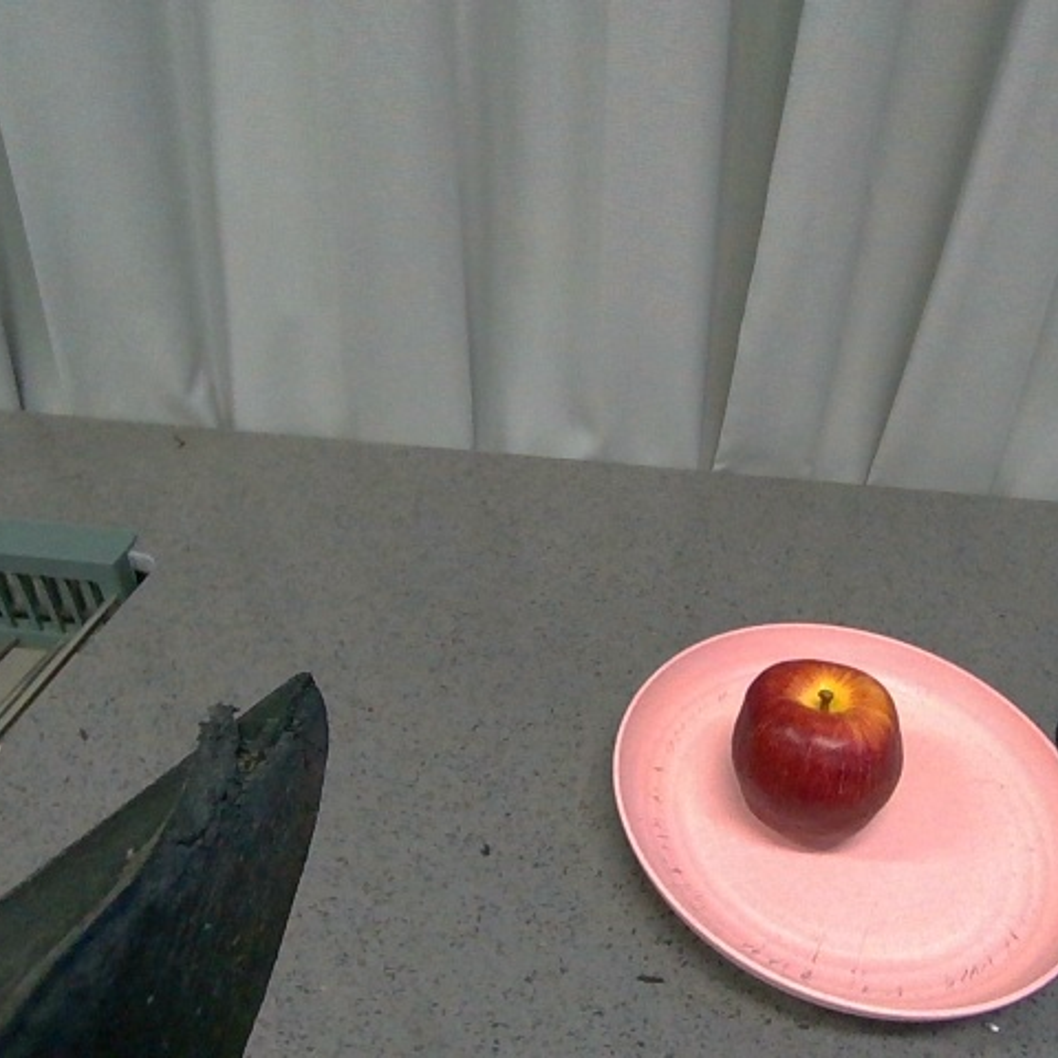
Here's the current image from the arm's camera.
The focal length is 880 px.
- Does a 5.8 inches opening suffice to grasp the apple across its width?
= yes
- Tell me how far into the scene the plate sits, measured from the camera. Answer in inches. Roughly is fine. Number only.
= 15
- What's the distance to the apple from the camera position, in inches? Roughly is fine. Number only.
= 15
